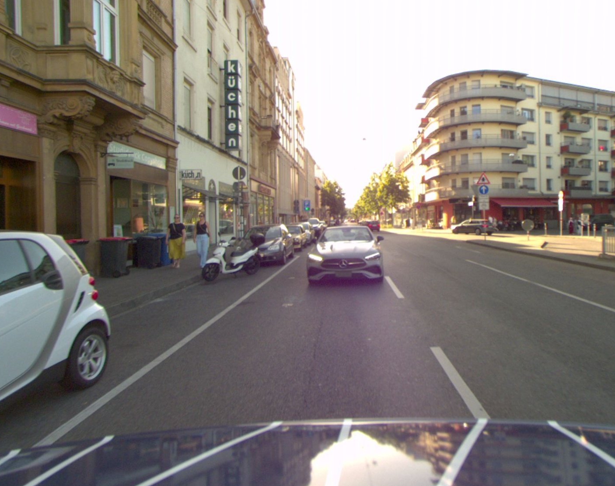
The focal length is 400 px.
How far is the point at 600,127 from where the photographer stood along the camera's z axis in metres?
49.1

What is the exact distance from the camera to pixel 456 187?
43997mm

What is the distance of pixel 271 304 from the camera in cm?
829

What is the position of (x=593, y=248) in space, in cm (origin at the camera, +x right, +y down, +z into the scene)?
(1451, 27, 1870)

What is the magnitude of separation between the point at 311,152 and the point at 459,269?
60055mm

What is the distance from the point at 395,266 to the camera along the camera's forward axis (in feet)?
44.9

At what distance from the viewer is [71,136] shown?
10.2 meters

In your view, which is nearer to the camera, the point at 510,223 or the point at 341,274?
the point at 341,274

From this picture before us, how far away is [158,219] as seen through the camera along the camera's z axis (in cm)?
1514

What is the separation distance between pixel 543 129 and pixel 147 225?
156ft

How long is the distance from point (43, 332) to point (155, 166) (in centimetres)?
1170

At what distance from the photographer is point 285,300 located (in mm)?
8579

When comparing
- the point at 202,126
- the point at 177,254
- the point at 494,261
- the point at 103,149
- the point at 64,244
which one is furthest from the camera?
the point at 202,126

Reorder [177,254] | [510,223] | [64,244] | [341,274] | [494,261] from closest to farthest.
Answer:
1. [341,274]
2. [64,244]
3. [177,254]
4. [494,261]
5. [510,223]

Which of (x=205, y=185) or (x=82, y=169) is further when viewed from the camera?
(x=205, y=185)

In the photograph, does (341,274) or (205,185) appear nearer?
(341,274)

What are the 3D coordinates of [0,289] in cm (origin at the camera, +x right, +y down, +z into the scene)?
(-251, 37, 363)

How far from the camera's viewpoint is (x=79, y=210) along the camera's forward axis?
36.4 feet

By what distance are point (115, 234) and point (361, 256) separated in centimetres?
883

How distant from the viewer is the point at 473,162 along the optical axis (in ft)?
144

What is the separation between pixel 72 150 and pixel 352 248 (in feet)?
24.1

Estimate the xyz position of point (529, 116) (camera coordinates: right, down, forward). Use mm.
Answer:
(27244, -15412, 45029)

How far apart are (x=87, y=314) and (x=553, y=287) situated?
929 centimetres
